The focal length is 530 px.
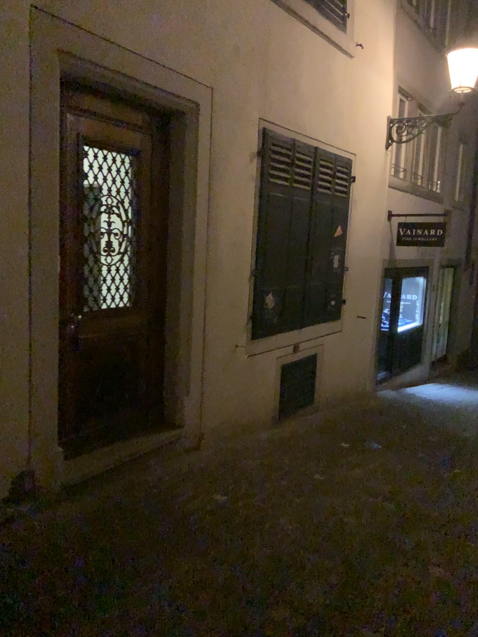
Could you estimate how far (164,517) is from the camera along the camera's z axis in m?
3.33

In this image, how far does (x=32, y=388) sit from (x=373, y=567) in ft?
7.32

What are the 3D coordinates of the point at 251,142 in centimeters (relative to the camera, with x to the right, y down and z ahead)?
(12, -157, 488)

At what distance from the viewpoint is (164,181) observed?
4211 mm

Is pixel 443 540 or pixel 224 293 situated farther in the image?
pixel 224 293

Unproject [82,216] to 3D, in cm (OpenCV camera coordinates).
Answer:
(-106, -65, 360)

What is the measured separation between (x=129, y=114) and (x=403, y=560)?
3.49 meters

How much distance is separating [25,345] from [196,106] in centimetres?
231

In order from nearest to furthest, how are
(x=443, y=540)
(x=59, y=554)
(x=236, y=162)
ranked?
1. (x=59, y=554)
2. (x=443, y=540)
3. (x=236, y=162)

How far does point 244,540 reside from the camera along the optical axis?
10.4 ft

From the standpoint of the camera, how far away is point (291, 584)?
8.98 feet

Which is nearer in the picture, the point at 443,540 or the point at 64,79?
the point at 64,79

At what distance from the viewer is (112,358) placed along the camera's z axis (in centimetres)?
404

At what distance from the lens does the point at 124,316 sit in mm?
4129

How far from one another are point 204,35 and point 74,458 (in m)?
3.33

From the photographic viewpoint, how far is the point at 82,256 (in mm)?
3635

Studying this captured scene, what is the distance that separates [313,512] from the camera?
3.64 m

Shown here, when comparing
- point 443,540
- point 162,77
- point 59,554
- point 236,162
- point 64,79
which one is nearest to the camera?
point 59,554

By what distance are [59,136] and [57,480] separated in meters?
2.14

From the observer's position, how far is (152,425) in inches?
173

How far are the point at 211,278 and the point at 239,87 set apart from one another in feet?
5.57

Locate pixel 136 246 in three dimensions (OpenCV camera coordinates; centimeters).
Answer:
(-79, -51, 414)
